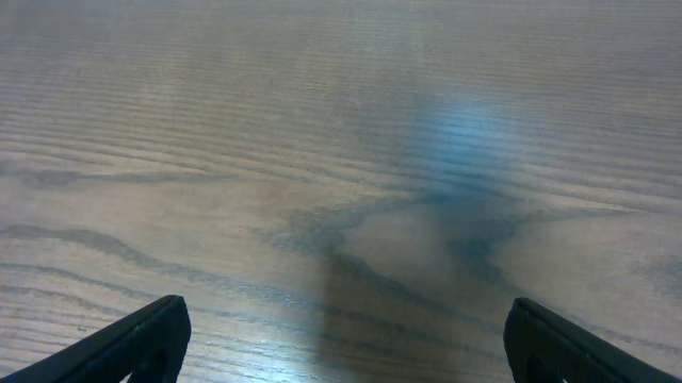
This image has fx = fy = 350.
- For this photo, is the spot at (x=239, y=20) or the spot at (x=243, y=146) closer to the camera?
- the spot at (x=243, y=146)
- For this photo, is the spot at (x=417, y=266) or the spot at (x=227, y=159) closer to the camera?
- the spot at (x=417, y=266)
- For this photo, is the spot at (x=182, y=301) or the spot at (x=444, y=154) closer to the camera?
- the spot at (x=182, y=301)
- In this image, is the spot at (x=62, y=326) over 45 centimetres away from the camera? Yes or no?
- no
